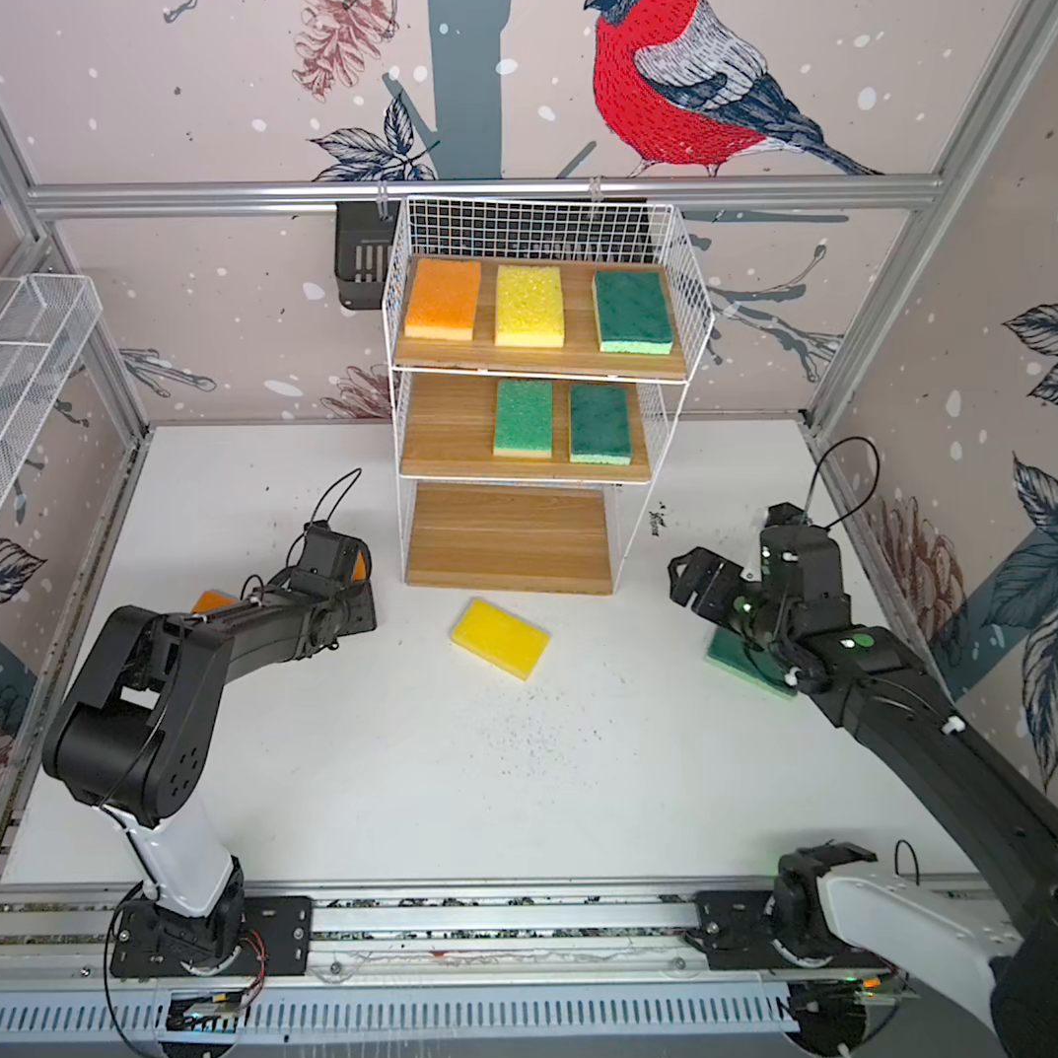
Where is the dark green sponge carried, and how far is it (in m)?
(632, 315), 0.734 m
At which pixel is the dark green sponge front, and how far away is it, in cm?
(599, 417), 86.2 cm
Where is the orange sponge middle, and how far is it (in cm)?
(443, 303), 74.7 cm
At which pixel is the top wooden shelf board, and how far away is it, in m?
(580, 349), 0.727 m
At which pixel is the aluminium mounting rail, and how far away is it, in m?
(352, 933), 0.762 m
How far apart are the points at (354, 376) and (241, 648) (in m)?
0.71
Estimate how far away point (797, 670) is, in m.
0.60
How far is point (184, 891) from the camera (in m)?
0.60
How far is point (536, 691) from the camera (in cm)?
92.5
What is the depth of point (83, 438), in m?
1.14
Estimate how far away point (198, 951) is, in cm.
68.0
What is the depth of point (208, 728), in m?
0.51
